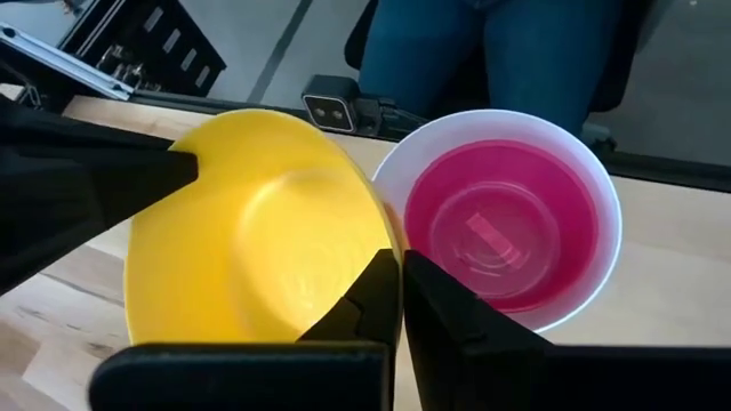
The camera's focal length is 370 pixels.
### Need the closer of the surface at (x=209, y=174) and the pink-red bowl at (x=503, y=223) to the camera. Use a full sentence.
Of the two, the surface at (x=209, y=174) and the pink-red bowl at (x=503, y=223), the one nearest the camera is the surface at (x=209, y=174).

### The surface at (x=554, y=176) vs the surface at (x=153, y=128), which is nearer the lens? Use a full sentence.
Of the two, the surface at (x=554, y=176) and the surface at (x=153, y=128), the one nearest the camera is the surface at (x=554, y=176).

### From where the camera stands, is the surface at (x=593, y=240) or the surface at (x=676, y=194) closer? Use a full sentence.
The nearer to the camera, of the surface at (x=593, y=240) and the surface at (x=676, y=194), is the surface at (x=593, y=240).

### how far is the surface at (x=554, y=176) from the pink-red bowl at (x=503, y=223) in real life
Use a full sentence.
The direct distance between the pink-red bowl at (x=503, y=223) and the surface at (x=554, y=176) works out to 5.0 cm.

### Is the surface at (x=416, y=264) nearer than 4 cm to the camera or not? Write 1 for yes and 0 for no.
0

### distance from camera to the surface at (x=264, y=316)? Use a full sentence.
Measured from the camera, the surface at (x=264, y=316) is 15.9 cm away.

